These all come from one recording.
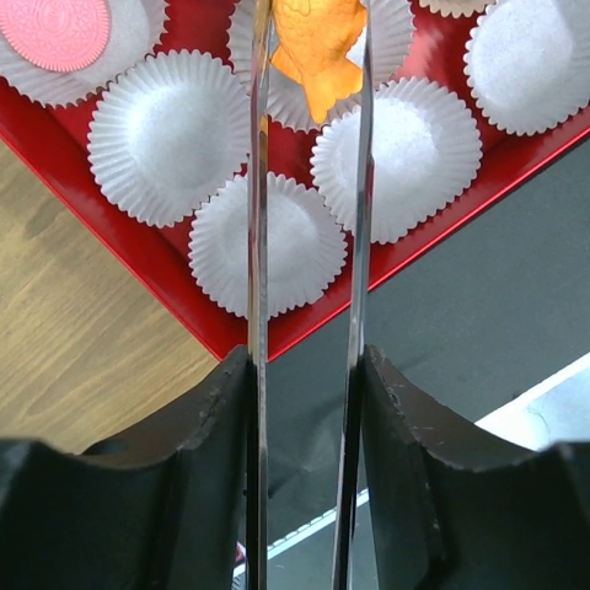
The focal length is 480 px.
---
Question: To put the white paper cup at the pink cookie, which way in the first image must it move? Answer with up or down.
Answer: Up

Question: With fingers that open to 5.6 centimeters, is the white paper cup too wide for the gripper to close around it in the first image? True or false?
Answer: True

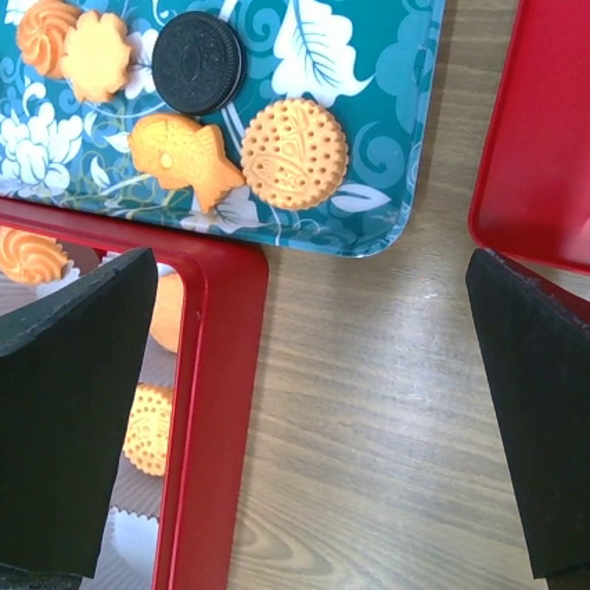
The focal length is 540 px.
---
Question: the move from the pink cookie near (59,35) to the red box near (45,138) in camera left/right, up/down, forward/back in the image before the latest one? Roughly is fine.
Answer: Left: 1 centimeter, then down: 4 centimeters, then forward: 0 centimeters

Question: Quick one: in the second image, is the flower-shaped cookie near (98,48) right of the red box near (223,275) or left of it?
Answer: Left

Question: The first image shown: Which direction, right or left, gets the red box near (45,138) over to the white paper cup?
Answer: Right

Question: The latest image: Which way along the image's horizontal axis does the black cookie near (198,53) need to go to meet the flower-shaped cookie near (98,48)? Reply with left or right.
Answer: Left

